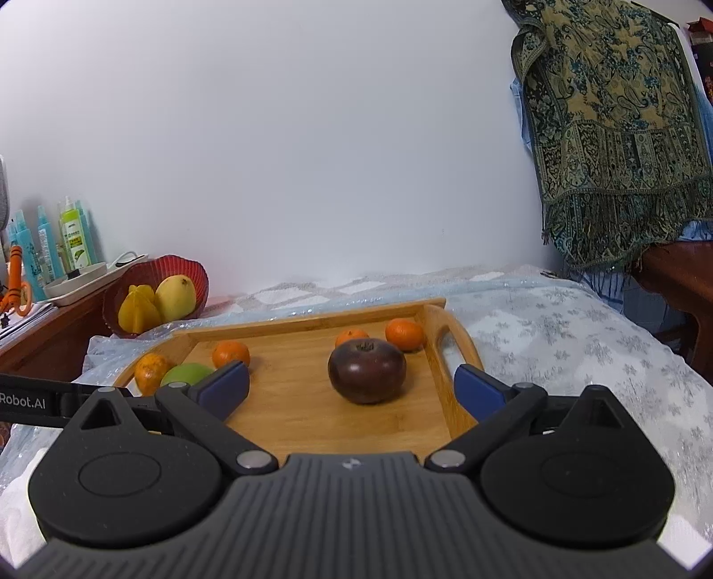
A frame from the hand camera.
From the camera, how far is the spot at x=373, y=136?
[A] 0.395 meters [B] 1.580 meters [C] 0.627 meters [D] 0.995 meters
[C] 0.627 meters
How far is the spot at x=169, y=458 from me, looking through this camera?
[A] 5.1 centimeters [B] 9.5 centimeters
[A] 5.1 centimeters
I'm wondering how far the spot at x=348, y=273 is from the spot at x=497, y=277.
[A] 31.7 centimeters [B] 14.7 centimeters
[A] 31.7 centimeters
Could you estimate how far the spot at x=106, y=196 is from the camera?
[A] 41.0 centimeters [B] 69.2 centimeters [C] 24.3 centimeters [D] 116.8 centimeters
[B] 69.2 centimeters
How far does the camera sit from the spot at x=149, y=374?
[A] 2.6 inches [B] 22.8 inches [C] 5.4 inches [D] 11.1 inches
[D] 11.1 inches
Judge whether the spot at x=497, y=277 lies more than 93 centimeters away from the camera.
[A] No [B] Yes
[A] No
